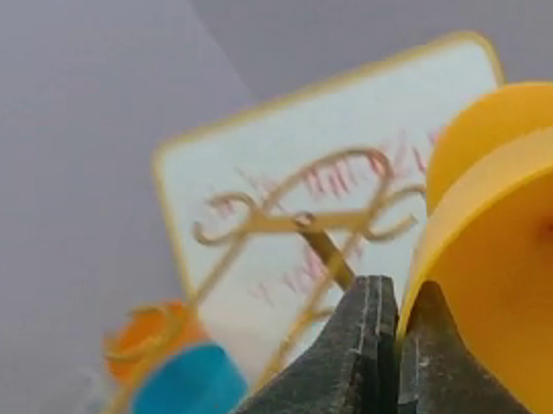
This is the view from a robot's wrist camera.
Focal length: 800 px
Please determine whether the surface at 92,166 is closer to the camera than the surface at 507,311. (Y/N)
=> N
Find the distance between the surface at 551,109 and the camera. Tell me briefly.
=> It's roughly 25.2 cm from the lens.
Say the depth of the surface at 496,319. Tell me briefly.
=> Somewhere near 18.1 cm.
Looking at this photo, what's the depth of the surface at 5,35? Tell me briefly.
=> The depth is 82.1 cm.
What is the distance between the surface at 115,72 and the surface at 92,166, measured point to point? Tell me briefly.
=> Roughly 10.4 cm in a straight line.
